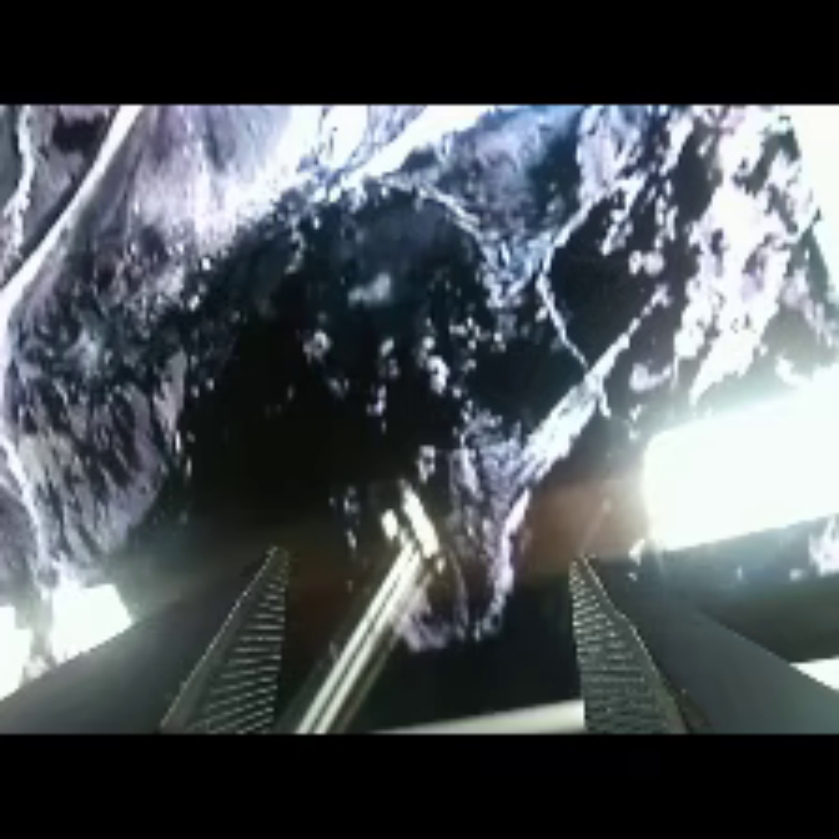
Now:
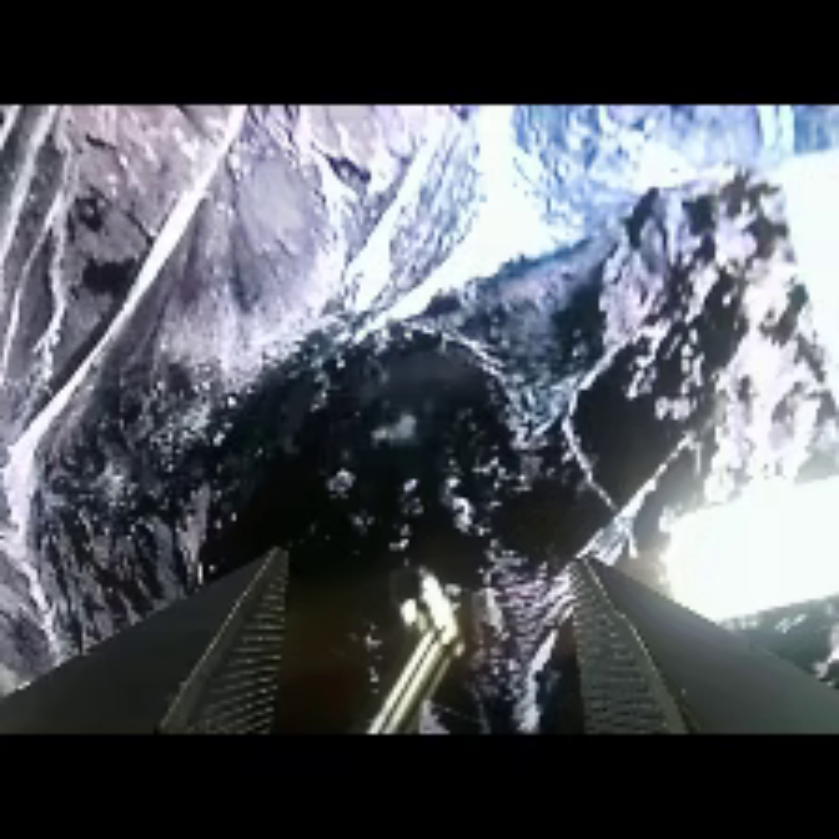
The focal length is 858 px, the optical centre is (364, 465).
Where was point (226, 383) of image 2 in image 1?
[200, 245]
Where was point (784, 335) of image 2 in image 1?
[757, 185]
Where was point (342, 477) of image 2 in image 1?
[319, 340]
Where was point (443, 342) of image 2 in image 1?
[420, 199]
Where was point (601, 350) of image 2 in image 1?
[577, 204]
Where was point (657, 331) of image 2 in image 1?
[632, 183]
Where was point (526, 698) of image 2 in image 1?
[500, 556]
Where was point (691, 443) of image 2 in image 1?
[663, 298]
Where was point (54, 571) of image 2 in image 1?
[31, 443]
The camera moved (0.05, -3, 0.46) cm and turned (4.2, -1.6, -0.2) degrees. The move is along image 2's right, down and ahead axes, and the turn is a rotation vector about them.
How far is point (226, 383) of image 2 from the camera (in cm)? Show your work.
Same point in image 1: (200, 245)
Lens distortion: small
With the camera's turn undone = (200, 245) rotated by (-4.2, 1.6, 0.2) degrees = (228, 311)
Shift in y = 311 - 383 = -72 px
Pixels from centre = 311 - 465 = -154 px
Depth = (focal length · move down - pixels from centre · move ahead) / shift = (858 · (-3) - (-154) · 0.46) / (-72) = (-2574 - (-70.84)) / (-72) = -2503.16 / (-72) = 34.8 cm
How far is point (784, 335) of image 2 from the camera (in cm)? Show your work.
Same point in image 1: (757, 185)
Lens distortion: small
With the camera's turn undone = (757, 185) rotated by (-4.2, 1.6, 0.2) degrees = (779, 251)
Shift in y = 251 - 335 = -84 px
Pixels from centre = 251 - 465 = -214 px
Depth = (focal length · move down - pixels from centre · move ahead) / shift = (858 · (-3) - (-214) · 0.46) / (-84) = (-2574 - (-98.44)) / (-84) = -2475.56 / (-84) = 29.5 cm
